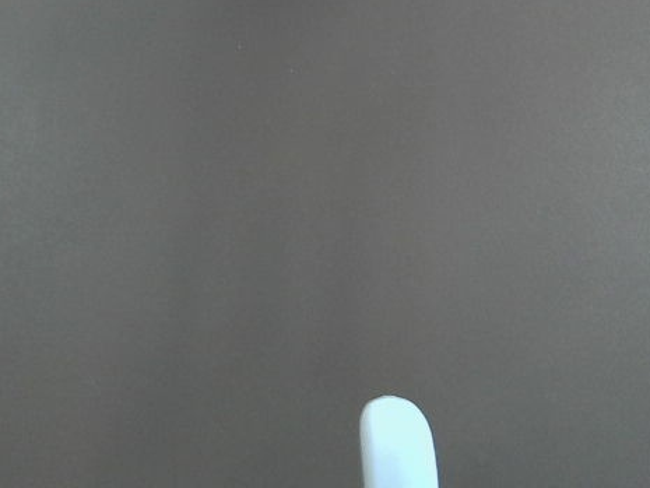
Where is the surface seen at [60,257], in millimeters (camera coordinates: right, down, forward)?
(-129, 7, 321)

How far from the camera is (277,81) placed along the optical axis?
1.123 feet

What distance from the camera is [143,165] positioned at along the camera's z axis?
337mm

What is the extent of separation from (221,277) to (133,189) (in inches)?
2.92

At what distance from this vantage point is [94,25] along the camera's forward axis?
0.395 meters

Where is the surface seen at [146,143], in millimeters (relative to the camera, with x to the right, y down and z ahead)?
(-93, -52, 343)

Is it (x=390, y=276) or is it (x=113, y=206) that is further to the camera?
(x=113, y=206)

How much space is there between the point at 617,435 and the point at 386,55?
0.210 metres

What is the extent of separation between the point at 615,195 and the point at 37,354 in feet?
0.873

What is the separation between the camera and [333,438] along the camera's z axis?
25.1 cm

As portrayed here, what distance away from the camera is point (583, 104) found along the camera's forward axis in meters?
0.294

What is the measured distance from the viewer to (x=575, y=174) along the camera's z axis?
27.9 centimetres

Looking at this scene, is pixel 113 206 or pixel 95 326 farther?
pixel 113 206

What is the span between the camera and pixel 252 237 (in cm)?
30.2

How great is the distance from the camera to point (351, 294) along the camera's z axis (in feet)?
0.909

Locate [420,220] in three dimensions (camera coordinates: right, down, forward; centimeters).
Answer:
(4.2, -1.1, 28.6)

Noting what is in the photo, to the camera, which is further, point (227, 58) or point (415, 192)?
point (227, 58)

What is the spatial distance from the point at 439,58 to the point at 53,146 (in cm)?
21.1

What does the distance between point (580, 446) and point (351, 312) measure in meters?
0.103

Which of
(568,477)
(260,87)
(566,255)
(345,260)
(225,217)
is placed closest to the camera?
(568,477)

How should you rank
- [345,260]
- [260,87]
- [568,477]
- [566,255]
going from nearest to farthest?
1. [568,477]
2. [566,255]
3. [345,260]
4. [260,87]

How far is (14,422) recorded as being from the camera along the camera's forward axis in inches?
11.25

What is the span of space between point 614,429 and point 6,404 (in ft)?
0.835
